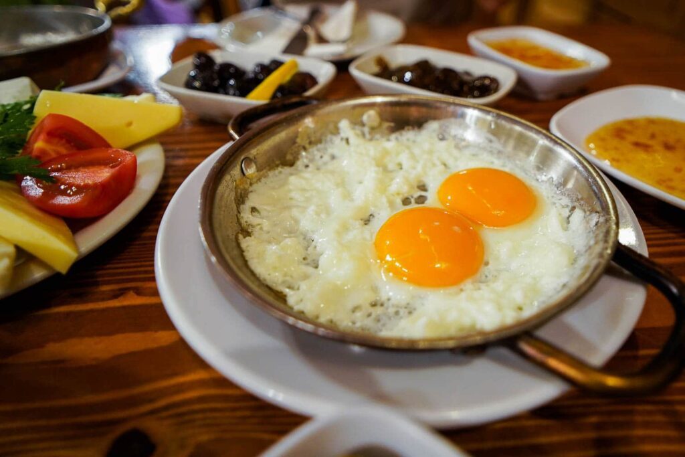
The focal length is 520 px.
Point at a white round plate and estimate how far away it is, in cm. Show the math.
Location: (370, 369)
Endpoints: (168, 314), (607, 359)
Span in the image = √((607 - 168)² + (359 - 314)²) = 441 px
Real span ≈ 14.8 cm
Depth = focal length × real span / span in the image = 520 × 14.8 / 441 = 17.5 cm
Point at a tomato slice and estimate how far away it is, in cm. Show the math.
Location: (83, 183)
Endpoints: (25, 197), (136, 169)
Span in the image = √((136 - 25)² + (197 - 169)²) = 114 px
Real span ≈ 5.1 cm
Depth = focal length × real span / span in the image = 520 × 5.1 / 114 = 23.3 cm
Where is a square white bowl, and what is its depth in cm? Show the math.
Location: (231, 102)
Endpoints: (162, 88), (335, 67)
Span in the image = √((335 - 162)² + (88 - 67)²) = 174 px
Real span ≈ 11.2 cm
Depth = focal length × real span / span in the image = 520 × 11.2 / 174 = 33.5 cm
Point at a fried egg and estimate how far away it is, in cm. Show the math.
Location: (411, 233)
Endpoints: (241, 222), (589, 241)
Span in the image = √((589 - 241)² + (241 - 222)²) = 349 px
Real span ≈ 14.8 cm
Depth = focal length × real span / span in the image = 520 × 14.8 / 349 = 22.1 cm
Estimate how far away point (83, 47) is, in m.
0.339
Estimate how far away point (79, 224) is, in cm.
23.3
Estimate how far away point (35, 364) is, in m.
0.191
